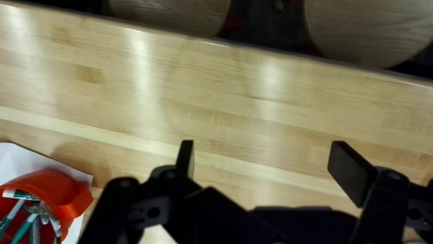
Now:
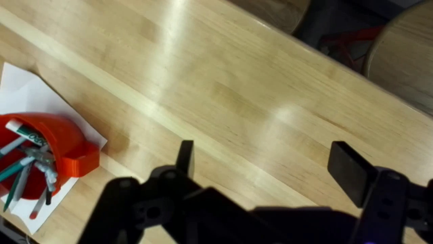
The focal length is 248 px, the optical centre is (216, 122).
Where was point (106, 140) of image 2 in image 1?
[91, 176]
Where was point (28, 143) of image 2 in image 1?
[28, 203]
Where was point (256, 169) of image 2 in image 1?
[222, 158]
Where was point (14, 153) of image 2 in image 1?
[20, 214]
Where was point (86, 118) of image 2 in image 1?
[67, 164]
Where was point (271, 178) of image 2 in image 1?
[237, 160]
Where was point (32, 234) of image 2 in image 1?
out of view
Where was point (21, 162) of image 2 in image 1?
[29, 220]
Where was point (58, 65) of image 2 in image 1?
[24, 128]
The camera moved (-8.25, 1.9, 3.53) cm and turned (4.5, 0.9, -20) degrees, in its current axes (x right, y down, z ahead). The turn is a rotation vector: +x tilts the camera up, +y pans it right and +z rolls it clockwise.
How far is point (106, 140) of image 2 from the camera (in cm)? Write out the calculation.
In image 1: (91, 176)
Lens distortion: small
Corrected for the turn = (91, 176) rotated by (-4.5, -0.9, 20) degrees = (70, 149)
Parallax in x = 70 - 106 = -36 px
Pixels from centre = 70 - 216 = -146 px
Depth = (focal length * move right - pixels from centre * move ahead) / parallax = (248 * (-8.25) - (-146) * 3.53) / (-36) = (-2046 - (-515.38)) / (-36) = -1530.62 / (-36) = 42.5 cm
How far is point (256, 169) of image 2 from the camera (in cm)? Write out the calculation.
In image 1: (222, 158)
Lens distortion: small
Corrected for the turn = (222, 158) rotated by (-4.5, -0.9, 20) degrees = (202, 177)
Parallax in x = 202 - 256 = -54 px
Pixels from centre = 202 - 216 = -14 px
Depth = (focal length * move right - pixels from centre * move ahead) / parallax = (248 * (-8.25) - (-14) * 3.53) / (-54) = (-2046 - (-49.42)) / (-54) = -1996.58 / (-54) = 37.0 cm
